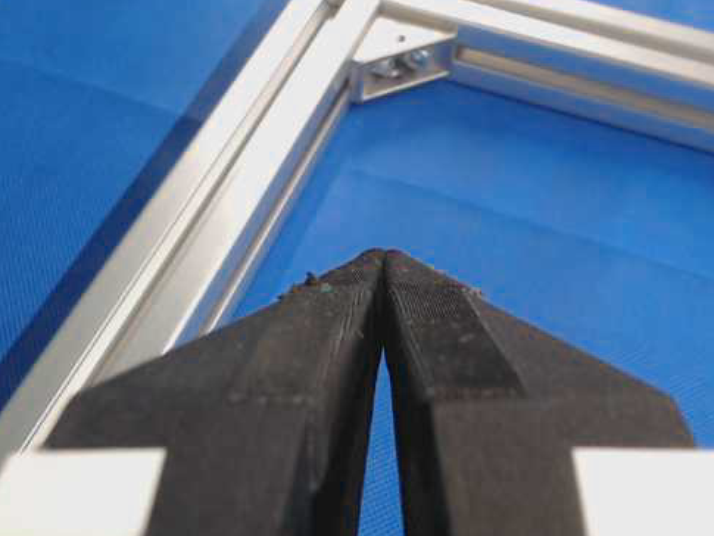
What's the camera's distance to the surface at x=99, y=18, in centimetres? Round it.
34 centimetres.
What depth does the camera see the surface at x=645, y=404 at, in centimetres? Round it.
7 centimetres.
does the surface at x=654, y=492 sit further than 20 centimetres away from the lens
No.
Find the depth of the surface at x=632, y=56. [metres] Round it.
0.31 metres.
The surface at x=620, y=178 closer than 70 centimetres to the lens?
Yes.
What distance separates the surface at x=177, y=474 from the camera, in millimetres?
68 millimetres.
